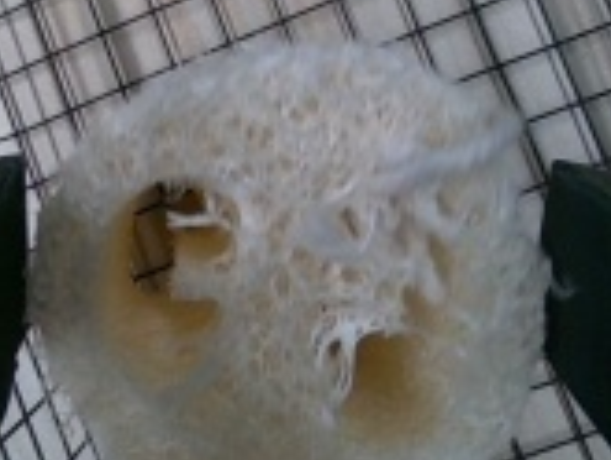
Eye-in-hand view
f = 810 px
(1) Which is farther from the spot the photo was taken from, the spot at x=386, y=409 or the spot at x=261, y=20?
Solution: the spot at x=261, y=20
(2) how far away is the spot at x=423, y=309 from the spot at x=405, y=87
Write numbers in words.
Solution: one inch
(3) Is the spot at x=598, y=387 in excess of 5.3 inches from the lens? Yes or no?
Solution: no
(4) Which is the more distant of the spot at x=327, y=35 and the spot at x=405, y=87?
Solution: the spot at x=327, y=35
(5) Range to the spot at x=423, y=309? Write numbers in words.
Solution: four inches
